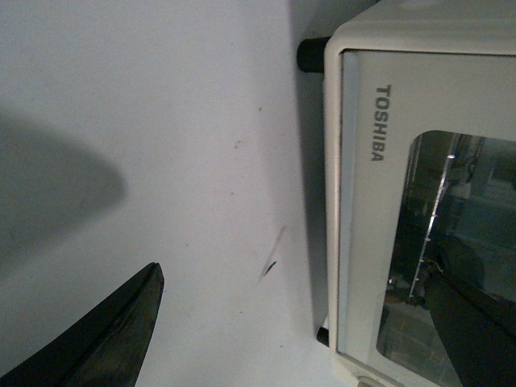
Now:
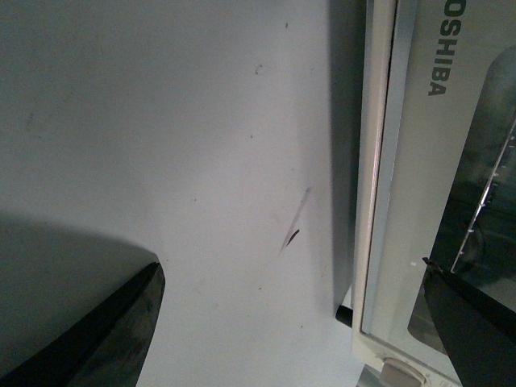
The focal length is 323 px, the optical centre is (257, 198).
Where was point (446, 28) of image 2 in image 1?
[378, 116]
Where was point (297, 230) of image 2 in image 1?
[274, 262]
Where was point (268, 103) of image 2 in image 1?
[245, 168]
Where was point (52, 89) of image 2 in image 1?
[96, 184]
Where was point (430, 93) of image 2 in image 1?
[372, 160]
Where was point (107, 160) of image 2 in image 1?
[126, 224]
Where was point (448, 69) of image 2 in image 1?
[383, 144]
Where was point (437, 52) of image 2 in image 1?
[374, 132]
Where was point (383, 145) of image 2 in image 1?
[341, 195]
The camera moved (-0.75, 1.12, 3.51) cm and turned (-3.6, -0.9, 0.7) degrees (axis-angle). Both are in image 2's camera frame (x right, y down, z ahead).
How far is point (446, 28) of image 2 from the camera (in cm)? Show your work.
In image 1: (378, 116)
Lens distortion: small
With the camera's turn undone = (378, 116) rotated by (3.6, 0.9, -0.7) degrees = (385, 92)
Parallax in y = 92 - 28 = 64 px
Pixels from centre = 92 - 198 = -106 px
Depth = (focal length × move down - pixels from centre × move ahead) / parallax = (323 × 1.12 - (-106) × 3.51) / 64 = (361.76 - (-372.06)) / 64 = 733.82 / 64 = 11.5 cm
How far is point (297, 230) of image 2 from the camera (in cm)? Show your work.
In image 1: (274, 262)
Lens distortion: small
With the camera's turn undone = (274, 262) rotated by (3.6, 0.9, -0.7) degrees = (280, 241)
Parallax in x = 280 - 297 = -17 px
Pixels from centre = 280 - 257 = 23 px
Depth = (focal length × move right - pixels from centre × move ahead) / parallax = (323 × (-0.75) - 23 × 3.51) / (-17) = (-242.25 - 80.73) / (-17) = -322.98 / (-17) = 19.0 cm
